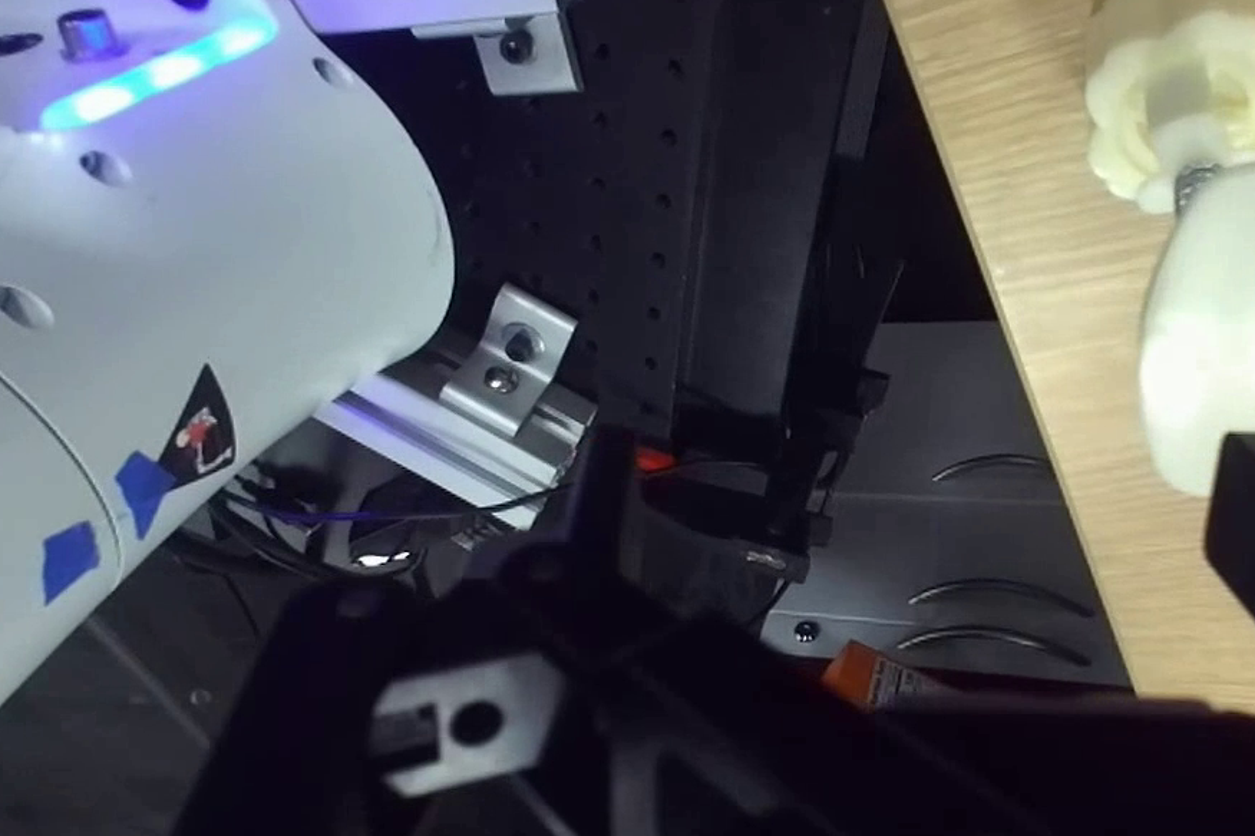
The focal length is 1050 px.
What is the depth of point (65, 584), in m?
0.246
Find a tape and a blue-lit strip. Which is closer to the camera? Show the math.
Tape: at (70, 548), depth: about 24.4 cm
Blue-lit strip: at (109, 96), depth: about 27.5 cm
Comparison: 24.4 < 27.5
Closer to the camera: tape
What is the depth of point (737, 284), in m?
0.399
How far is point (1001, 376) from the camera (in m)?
1.112
